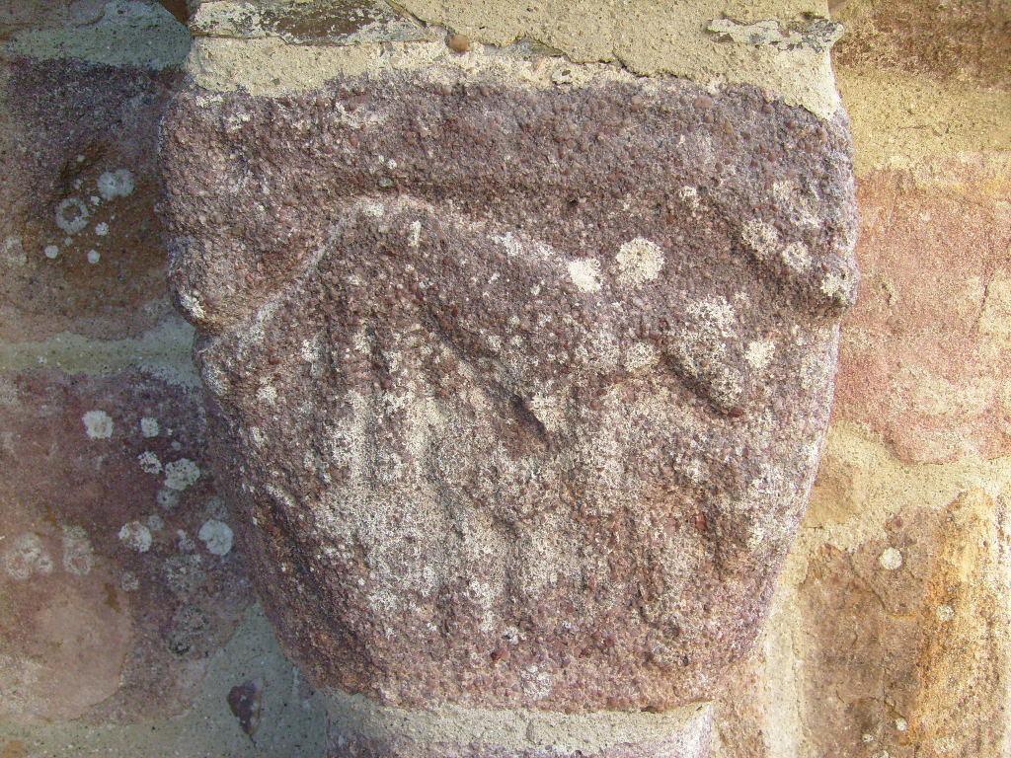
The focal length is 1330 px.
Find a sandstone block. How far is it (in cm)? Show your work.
Pixel: (512, 372)
Edge pixels: (169, 185), (796, 523)
Size in the image = √((796 - 169)² + (523 - 185)²) = 712 px
Actual size ≈ 31.0 cm
Distance from the camera = focal length × actual size / size in the image = 1330 × 31.0 / 712 = 57.9 cm
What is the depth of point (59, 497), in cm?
74.0
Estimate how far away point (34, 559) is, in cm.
74.3
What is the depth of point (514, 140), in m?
0.564
